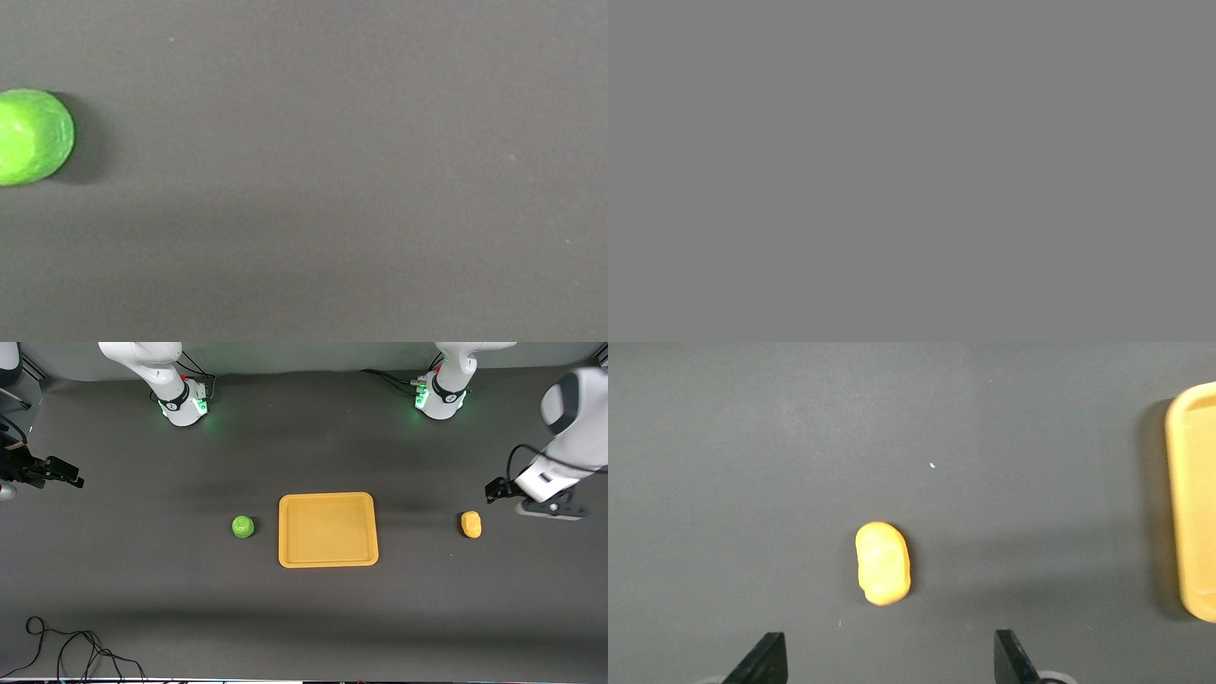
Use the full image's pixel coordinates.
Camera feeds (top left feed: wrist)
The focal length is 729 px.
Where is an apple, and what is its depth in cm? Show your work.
Pixel: (17, 136)
Endpoints: (5, 91), (28, 182)
Apparent size = √((28 − 5)² + (182 − 91)²) = 94 px
Physical size ≈ 7.4 cm
Depth = focal length × physical size / apparent size = 729 × 7.4 / 94 = 57.4 cm
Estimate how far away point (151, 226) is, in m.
0.620
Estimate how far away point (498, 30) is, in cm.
58.4
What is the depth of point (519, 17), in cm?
58.1
